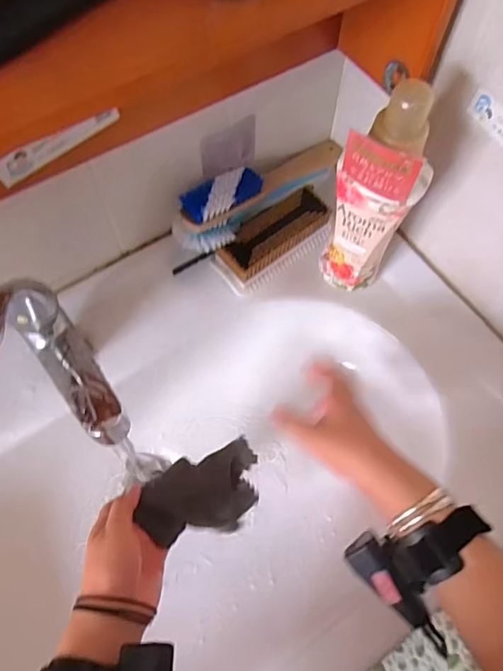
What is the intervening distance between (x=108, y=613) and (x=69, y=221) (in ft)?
1.13

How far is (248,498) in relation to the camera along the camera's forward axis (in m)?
0.54

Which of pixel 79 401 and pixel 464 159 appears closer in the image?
pixel 79 401

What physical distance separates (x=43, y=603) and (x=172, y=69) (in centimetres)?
51.8

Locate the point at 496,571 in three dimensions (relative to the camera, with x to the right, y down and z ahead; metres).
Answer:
(0.159, 0.153, 0.330)

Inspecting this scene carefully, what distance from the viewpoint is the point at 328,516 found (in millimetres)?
576

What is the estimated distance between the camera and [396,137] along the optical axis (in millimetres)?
411

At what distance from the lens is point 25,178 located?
41.3 cm

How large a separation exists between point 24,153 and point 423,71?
0.34 m

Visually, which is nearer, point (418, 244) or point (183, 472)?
point (183, 472)

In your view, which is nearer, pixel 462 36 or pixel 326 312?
pixel 462 36

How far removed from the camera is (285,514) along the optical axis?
0.59m

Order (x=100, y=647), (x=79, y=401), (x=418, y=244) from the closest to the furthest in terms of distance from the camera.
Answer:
(x=100, y=647), (x=79, y=401), (x=418, y=244)

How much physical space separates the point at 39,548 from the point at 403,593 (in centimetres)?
37.7

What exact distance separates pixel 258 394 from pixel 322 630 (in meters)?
0.27

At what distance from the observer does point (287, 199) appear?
23.96 inches

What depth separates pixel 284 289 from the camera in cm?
61.9

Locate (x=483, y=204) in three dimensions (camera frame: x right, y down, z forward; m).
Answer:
(0.222, -0.126, 0.488)

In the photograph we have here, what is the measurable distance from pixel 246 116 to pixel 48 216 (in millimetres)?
222

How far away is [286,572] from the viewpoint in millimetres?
545

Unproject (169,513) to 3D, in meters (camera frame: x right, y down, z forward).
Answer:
(-0.074, 0.161, 0.462)

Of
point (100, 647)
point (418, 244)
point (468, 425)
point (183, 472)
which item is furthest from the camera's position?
point (418, 244)

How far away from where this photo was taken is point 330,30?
48.5 cm
